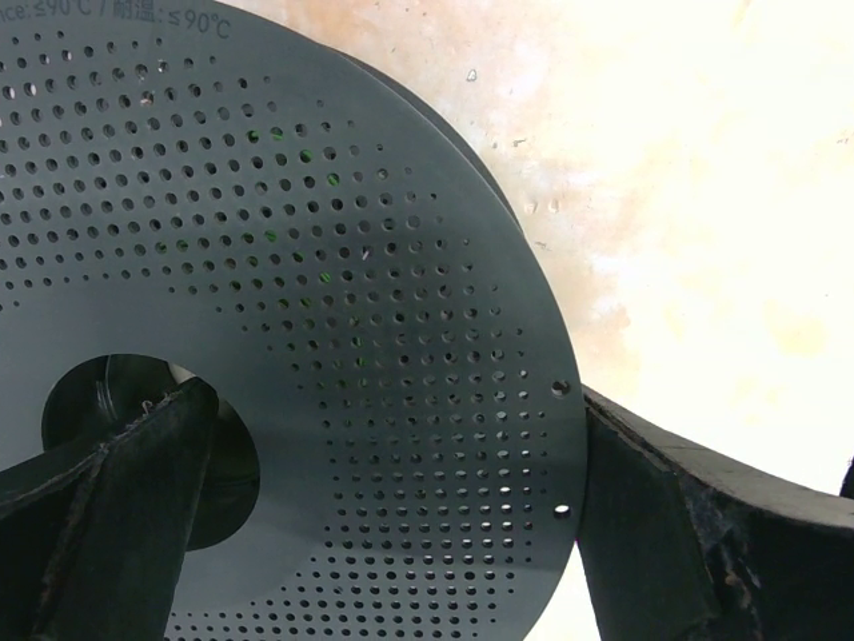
Does this frame include the dark grey round disc? (yes/no) Yes.
